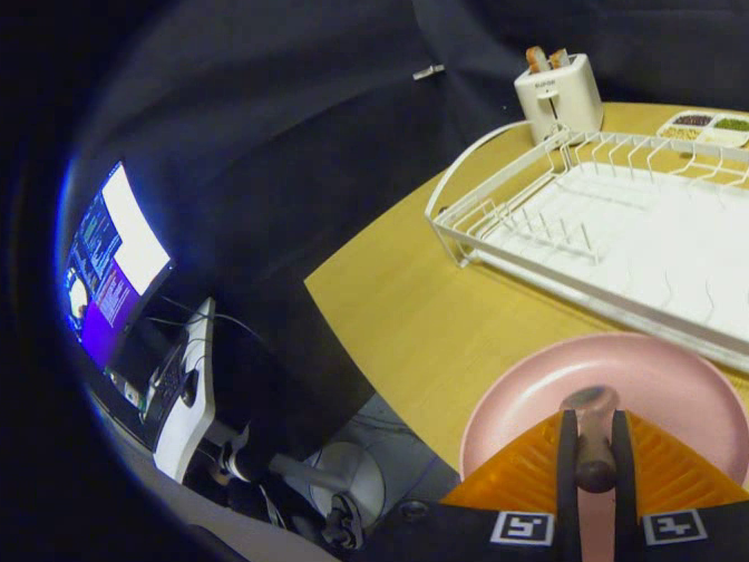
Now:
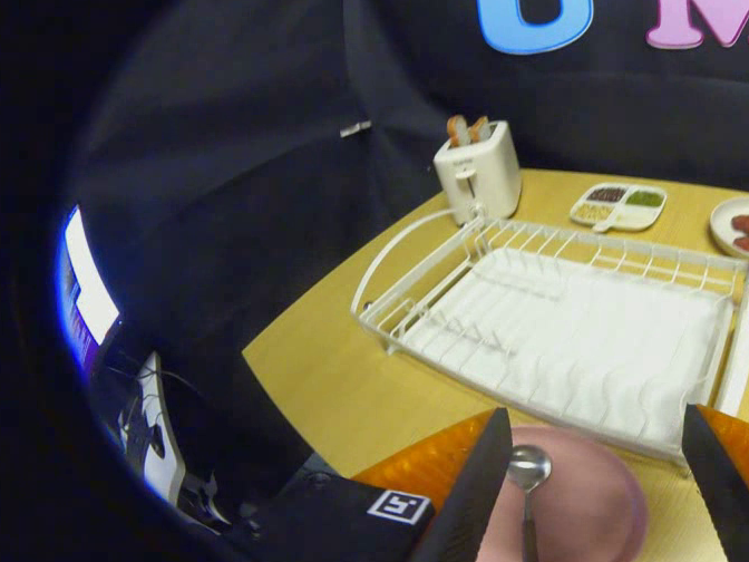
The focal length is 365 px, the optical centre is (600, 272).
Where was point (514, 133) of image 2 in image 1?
[593, 66]
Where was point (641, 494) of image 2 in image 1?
[745, 414]
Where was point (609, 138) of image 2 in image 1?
[692, 72]
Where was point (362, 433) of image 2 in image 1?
[426, 348]
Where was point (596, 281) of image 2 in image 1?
[689, 191]
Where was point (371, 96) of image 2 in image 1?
[442, 42]
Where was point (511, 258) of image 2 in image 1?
[596, 170]
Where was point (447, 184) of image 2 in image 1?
[528, 106]
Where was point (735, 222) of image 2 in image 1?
out of view
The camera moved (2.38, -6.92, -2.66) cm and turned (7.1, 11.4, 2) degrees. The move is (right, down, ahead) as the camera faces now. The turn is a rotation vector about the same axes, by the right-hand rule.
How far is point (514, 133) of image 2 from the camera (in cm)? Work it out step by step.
Same point in image 1: (593, 66)
Lens distortion: too large to triangulate
Estimated depth ≈ 84.2 cm
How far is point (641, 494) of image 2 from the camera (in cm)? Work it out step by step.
Same point in image 1: (745, 414)
Lens distortion: too large to triangulate
Estimated depth ≈ 23.0 cm
